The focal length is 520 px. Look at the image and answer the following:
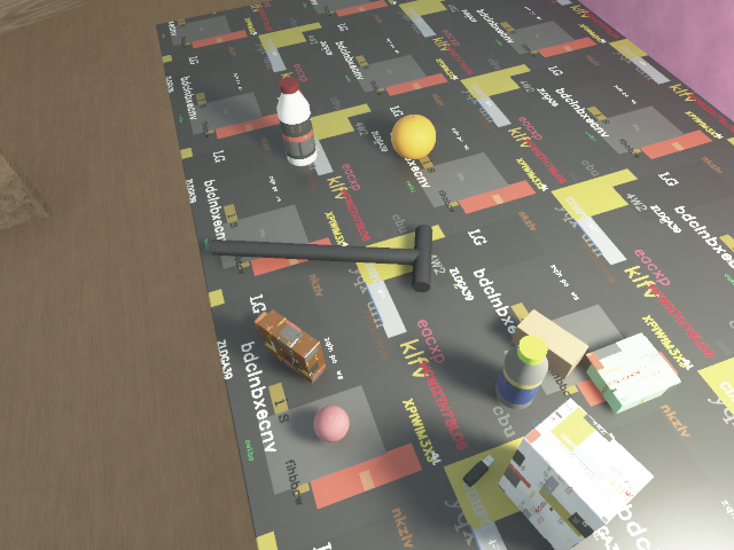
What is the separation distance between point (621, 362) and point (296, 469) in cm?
42.0

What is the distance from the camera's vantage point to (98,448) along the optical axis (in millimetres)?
1498

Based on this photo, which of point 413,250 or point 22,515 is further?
point 22,515

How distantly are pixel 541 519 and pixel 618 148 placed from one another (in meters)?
0.672

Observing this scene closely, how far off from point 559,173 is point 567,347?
1.218 ft

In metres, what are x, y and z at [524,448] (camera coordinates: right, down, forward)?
(0.146, 0.161, 0.482)

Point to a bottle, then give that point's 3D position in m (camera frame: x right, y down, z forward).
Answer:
(296,124), at (-0.118, -0.252, 0.868)

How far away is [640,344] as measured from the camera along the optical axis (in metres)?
0.664

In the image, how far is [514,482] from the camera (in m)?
0.549

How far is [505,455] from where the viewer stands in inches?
24.16

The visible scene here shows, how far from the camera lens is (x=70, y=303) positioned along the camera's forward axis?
1817 millimetres

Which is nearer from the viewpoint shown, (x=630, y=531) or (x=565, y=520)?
(x=565, y=520)

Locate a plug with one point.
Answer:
[477, 471]

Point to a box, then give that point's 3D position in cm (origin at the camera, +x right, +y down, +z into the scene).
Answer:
(556, 342), at (23.9, 8.4, 65.5)

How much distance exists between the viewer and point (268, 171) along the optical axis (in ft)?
3.069

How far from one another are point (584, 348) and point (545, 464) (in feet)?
0.748

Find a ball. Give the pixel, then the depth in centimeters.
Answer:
(330,423), 60.5 centimeters

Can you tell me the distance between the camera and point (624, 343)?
66.6 centimetres

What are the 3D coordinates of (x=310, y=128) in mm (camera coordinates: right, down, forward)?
(-98, -251, 895)

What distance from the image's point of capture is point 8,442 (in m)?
1.521

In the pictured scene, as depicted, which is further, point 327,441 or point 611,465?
point 327,441
